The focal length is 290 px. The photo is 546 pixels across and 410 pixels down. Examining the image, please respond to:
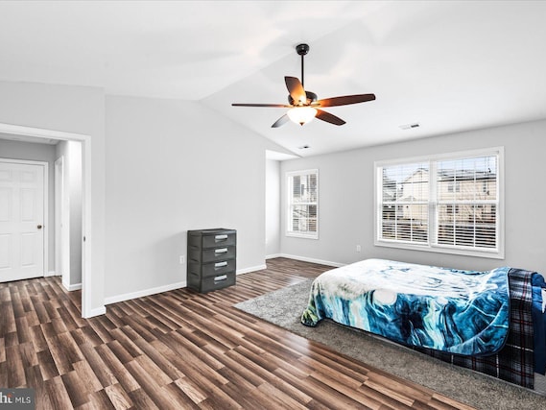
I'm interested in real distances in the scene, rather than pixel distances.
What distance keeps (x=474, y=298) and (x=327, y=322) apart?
1.45 meters

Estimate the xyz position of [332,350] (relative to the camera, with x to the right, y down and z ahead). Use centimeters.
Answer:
(53, 131, 260)

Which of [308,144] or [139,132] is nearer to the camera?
[139,132]

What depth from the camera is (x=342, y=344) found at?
271cm

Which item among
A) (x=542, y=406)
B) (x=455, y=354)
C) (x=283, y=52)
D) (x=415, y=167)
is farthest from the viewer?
(x=415, y=167)

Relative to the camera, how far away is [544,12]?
2229mm

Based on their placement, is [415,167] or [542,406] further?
[415,167]

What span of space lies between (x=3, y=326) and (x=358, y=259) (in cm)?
516

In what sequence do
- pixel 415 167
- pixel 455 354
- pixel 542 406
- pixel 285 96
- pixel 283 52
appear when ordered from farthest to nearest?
pixel 415 167 > pixel 285 96 > pixel 283 52 > pixel 455 354 > pixel 542 406

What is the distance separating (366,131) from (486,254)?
2.52 meters

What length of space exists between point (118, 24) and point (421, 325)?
11.1 ft

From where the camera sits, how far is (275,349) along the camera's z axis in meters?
2.61

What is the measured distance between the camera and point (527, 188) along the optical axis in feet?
12.5

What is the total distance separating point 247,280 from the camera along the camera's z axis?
491cm

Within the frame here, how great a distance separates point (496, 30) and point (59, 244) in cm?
675

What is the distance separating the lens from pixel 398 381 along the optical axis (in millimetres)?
2145

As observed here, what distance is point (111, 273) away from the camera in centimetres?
386

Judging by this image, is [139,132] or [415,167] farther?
[415,167]

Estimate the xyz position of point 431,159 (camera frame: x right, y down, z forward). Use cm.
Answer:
(255, -73, 467)

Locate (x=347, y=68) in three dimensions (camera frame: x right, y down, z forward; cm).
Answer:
(84, -153, 325)

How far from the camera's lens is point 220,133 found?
505cm

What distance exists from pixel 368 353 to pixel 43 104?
4.08 meters

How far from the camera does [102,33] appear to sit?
2.29 metres
